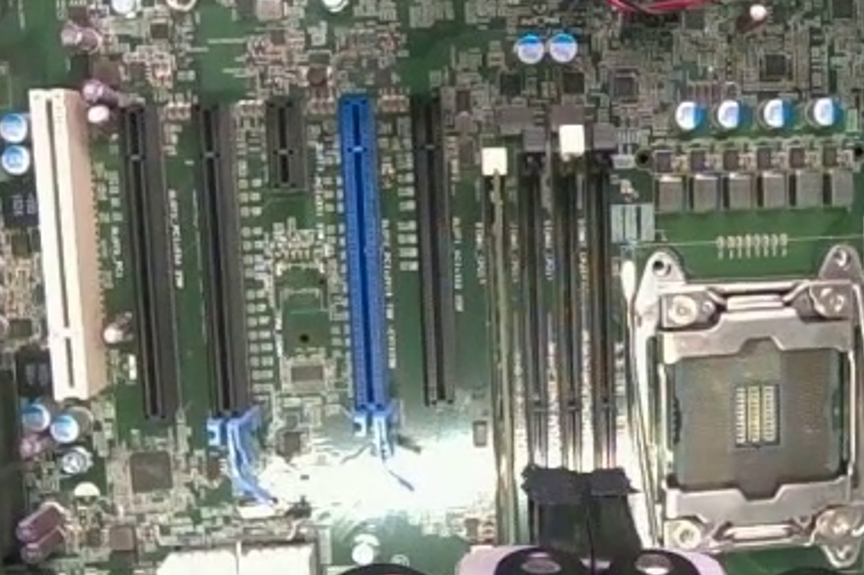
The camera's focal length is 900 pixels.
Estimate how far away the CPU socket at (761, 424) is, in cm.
28.1
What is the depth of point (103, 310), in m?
0.26
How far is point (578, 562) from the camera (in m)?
0.11
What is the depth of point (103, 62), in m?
0.25
